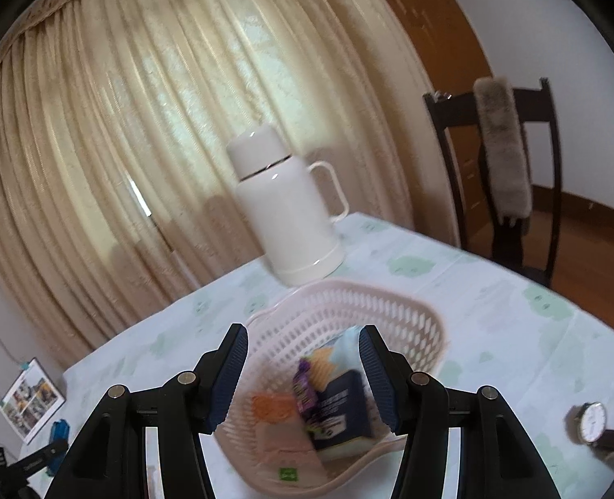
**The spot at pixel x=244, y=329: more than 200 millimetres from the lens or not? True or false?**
false

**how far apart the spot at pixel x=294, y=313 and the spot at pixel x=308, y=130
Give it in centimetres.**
85.7 centimetres

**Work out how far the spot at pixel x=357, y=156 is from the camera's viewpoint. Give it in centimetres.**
95.9 centimetres

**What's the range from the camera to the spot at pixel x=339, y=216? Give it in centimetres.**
40.4 centimetres

